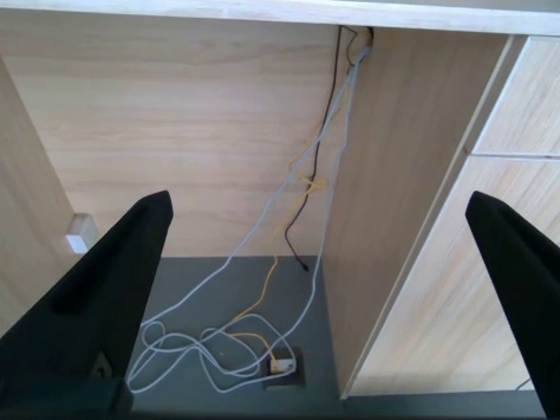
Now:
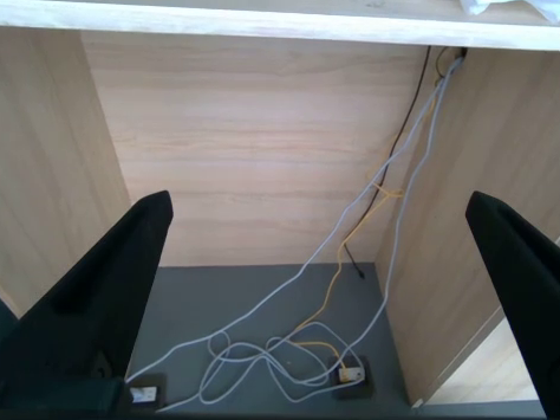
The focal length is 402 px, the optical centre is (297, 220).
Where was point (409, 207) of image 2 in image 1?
[339, 199]
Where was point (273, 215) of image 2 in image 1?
[210, 207]
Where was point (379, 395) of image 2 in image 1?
[309, 387]
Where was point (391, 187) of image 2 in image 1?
[319, 178]
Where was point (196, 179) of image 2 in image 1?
[126, 169]
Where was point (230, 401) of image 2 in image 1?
[158, 390]
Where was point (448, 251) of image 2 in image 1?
[361, 241]
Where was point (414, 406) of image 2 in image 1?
[341, 398]
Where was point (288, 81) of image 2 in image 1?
[203, 69]
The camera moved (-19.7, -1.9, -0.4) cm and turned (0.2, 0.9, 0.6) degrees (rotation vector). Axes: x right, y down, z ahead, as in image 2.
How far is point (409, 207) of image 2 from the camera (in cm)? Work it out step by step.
Match in image 1: (339, 199)
Lens distortion: small
With the camera's turn undone = (339, 199) rotated by (-0.2, -0.9, -0.6) degrees = (332, 200)
Shift in x = 332 − 409 = -77 px
Pixels from centre = 332 − 297 = 35 px
Depth = (focal length × move right − pixels from centre × move ahead) / shift = (402 × (-19.7) − 35 × (-0.4)) / (-77) = (-7919.4 − (-14)) / (-77) = -7905.4 / (-77) = 102.7 cm
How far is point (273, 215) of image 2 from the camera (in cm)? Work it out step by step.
Match in image 1: (210, 207)
Lens distortion: small
With the camera's turn undone = (210, 207) rotated by (-0.2, -0.9, -0.6) degrees = (203, 209)
Shift in x = 203 − 273 = -70 px
Pixels from centre = 203 − 297 = -94 px
Depth = (focal length × move right − pixels from centre × move ahead) / shift = (402 × (-19.7) − (-94) × (-0.4)) / (-70) = (-7919.4 − 37.6) / (-70) = -7957 / (-70) = 113.7 cm
